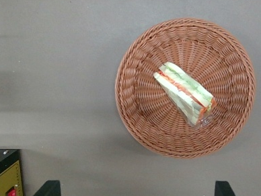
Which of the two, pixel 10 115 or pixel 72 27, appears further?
pixel 10 115

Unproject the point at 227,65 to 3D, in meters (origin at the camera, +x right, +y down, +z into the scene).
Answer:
(0.214, -0.071, 0.557)

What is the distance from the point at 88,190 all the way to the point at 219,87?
0.40 metres

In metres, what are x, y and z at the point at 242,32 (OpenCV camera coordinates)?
(0.248, -0.145, 0.556)

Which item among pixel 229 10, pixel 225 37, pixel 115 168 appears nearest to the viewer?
pixel 225 37

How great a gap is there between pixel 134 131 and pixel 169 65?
157mm

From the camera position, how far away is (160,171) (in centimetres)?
62.5

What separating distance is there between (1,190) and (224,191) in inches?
21.59

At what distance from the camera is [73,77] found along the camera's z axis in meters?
0.61

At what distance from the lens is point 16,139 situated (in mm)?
646

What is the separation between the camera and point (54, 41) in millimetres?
601

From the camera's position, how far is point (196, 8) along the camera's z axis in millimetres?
558

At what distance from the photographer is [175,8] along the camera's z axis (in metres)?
0.56

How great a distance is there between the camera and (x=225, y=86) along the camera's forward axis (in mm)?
566

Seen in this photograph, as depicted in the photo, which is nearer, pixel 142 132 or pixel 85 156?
pixel 142 132

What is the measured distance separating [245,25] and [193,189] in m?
0.41

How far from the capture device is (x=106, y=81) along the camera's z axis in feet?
1.98
